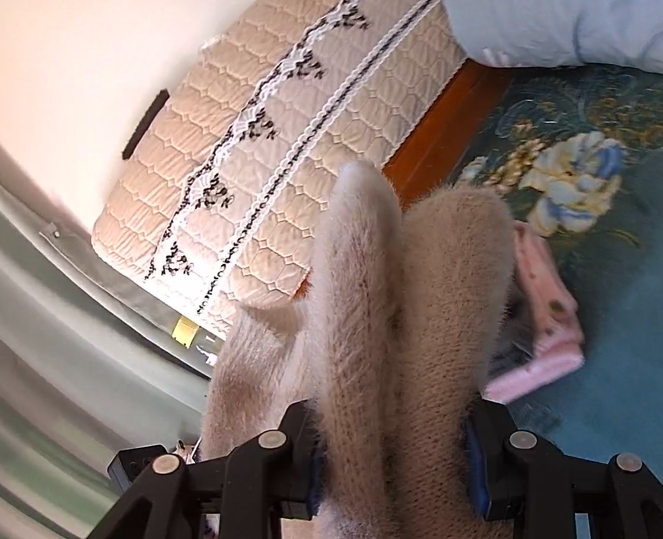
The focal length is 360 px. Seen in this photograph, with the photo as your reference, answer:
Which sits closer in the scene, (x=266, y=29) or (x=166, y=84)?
(x=266, y=29)

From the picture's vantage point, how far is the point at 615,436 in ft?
0.675

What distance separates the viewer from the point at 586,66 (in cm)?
49.1

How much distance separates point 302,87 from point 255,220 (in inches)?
11.48

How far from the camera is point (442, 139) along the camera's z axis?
0.759 meters

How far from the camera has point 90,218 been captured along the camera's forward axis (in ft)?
2.578

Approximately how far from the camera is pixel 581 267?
1.112ft

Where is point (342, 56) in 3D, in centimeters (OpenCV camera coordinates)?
(0.7, -45.9, 67.9)

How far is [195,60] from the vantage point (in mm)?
764

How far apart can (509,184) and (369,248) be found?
541 millimetres

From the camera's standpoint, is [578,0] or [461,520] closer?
[461,520]

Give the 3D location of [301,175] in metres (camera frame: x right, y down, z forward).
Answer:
(-0.063, -0.187, 0.703)

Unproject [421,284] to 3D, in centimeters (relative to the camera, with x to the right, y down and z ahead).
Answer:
(2.9, 0.5, 11.2)

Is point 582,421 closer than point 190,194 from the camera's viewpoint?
Yes

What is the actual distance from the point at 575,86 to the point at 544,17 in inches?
5.93

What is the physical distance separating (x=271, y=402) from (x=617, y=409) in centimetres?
28.3

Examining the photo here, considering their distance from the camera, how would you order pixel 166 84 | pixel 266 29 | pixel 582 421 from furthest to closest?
pixel 166 84
pixel 266 29
pixel 582 421

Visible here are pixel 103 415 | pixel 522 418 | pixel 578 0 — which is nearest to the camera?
pixel 522 418

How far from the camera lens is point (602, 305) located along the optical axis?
0.288 metres

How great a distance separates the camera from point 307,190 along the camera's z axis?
27.96 inches

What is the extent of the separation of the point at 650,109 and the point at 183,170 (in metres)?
0.844

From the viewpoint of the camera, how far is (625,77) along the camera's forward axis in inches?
15.29

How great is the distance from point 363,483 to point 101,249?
0.843 meters
